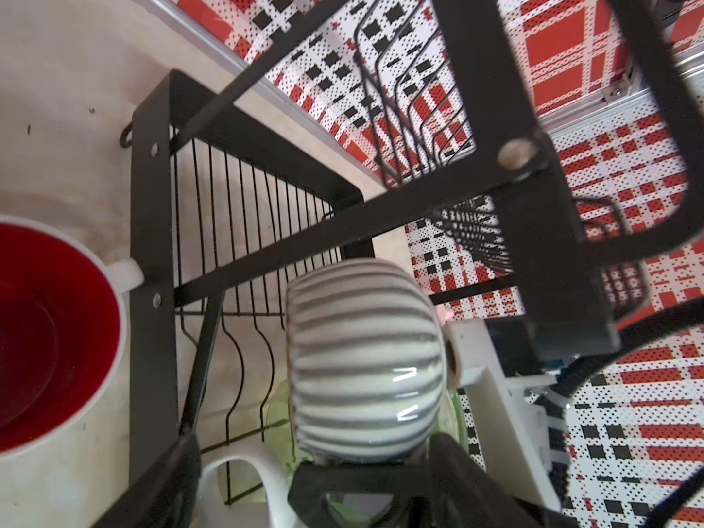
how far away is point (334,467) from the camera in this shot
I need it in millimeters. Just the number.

158

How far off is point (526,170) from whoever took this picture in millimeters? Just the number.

98

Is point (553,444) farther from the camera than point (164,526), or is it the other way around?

point (553,444)

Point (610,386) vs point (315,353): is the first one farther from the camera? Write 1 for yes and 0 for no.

1

